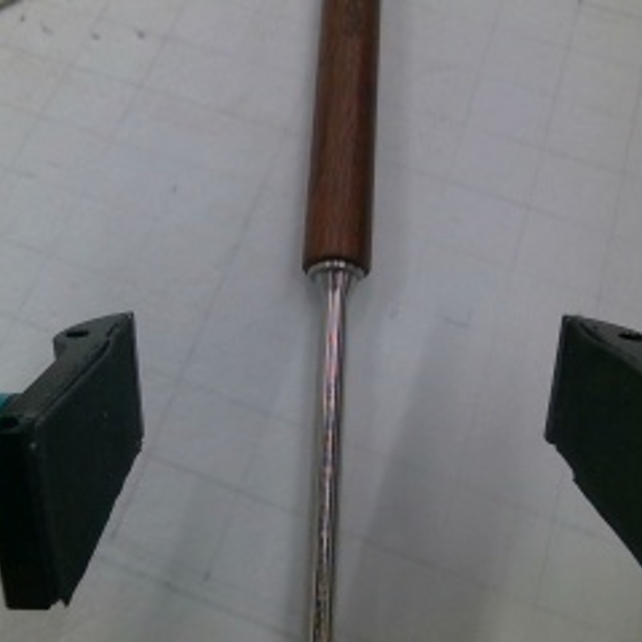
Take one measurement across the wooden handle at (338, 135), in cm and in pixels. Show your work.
True size ≈ 1.6 cm
Opposite edges: (313, 135), (372, 137)
Size in the image = √((372 - 313)² + (137 - 135)²) = 59 px
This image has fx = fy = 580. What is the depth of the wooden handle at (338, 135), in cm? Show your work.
Depth = focal length × true size / size in the image = 580 × 1.6 / 59 = 15.7 cm
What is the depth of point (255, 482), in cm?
13.8
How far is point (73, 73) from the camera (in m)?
0.18
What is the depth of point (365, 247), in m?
0.15
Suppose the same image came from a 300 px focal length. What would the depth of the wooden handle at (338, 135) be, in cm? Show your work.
Depth = focal length × true size / size in the image = 300 × 1.6 / 59 = 8.1 cm
